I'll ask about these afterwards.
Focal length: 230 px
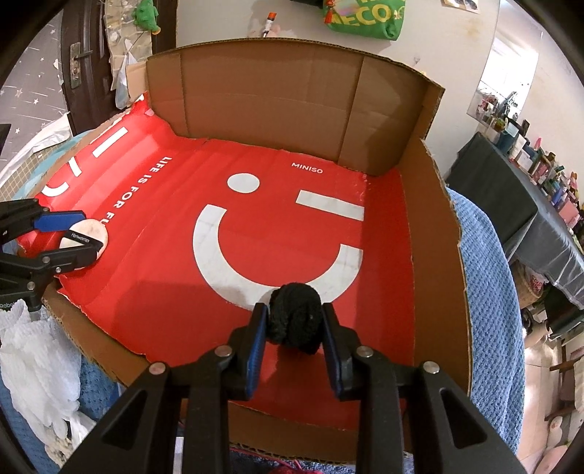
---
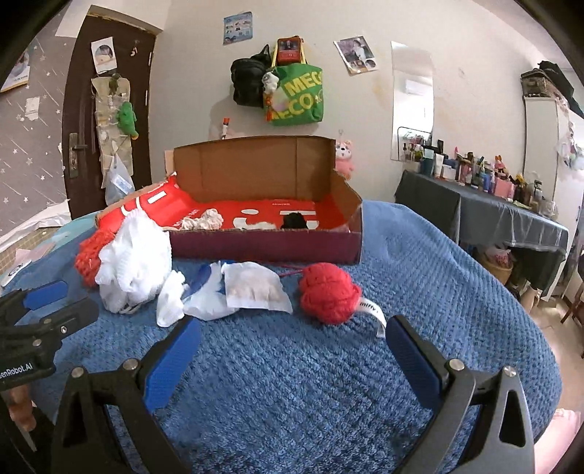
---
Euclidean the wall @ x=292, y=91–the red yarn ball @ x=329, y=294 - 120.0 centimetres
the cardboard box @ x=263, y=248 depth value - 22.3 centimetres
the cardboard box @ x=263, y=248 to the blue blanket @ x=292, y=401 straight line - 15.1 centimetres
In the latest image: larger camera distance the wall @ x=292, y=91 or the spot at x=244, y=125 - the spot at x=244, y=125
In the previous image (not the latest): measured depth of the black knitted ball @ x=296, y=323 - 9.9 centimetres
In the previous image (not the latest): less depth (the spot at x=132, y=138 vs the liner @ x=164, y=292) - the liner @ x=164, y=292
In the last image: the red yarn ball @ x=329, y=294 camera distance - 15.2 centimetres
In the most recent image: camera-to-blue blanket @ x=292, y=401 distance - 10.2 centimetres
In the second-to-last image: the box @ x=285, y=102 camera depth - 19.8 centimetres
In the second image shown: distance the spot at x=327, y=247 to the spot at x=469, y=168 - 139.9 centimetres
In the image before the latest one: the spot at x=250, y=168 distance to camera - 22.1 centimetres
